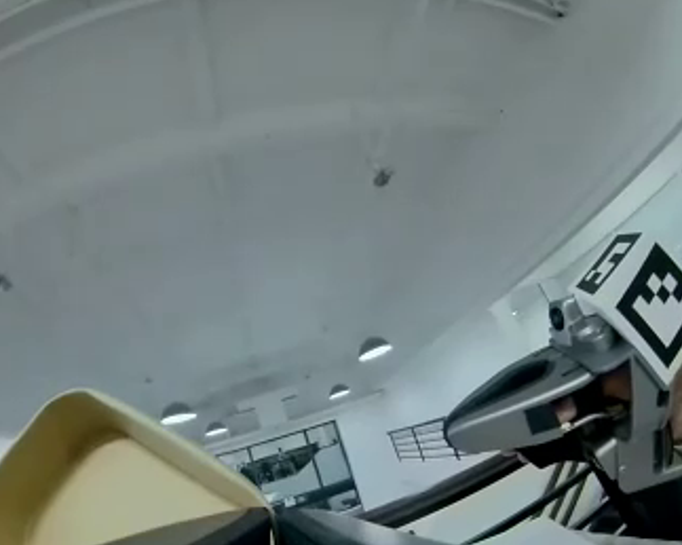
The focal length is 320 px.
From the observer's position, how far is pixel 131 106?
2.007m

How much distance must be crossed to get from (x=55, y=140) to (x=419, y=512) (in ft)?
10.316

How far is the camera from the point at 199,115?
231.0 cm

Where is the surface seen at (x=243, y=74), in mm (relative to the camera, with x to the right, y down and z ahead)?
(-654, -1522, 2251)

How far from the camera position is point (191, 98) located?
2193 mm

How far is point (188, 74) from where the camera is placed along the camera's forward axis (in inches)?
81.41

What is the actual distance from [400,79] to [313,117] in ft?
2.713

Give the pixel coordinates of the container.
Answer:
[83,491]

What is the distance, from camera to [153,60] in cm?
186.7

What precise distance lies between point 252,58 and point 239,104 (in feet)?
1.212

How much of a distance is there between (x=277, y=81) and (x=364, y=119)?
34.12 inches

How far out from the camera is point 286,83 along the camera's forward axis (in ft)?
7.993

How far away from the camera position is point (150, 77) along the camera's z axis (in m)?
1.940

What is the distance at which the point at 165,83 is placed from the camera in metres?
2.026

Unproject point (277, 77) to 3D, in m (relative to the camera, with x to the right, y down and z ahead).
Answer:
(-0.424, -1.538, 2.373)
